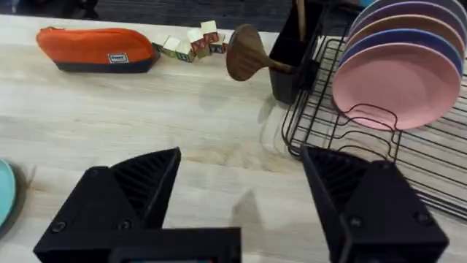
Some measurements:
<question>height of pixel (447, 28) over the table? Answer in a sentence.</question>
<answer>Its height is 167 millimeters.</answer>
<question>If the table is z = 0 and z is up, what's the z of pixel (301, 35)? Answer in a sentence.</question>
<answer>It's 114 millimeters up.</answer>
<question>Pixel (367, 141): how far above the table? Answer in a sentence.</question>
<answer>It's 0 millimeters up.</answer>
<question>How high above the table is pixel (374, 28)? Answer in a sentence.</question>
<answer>It's 143 millimeters up.</answer>
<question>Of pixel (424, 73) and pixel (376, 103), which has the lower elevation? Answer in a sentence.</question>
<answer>Pixel (376, 103) is lower.</answer>
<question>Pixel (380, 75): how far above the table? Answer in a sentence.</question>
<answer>Its height is 96 millimeters.</answer>
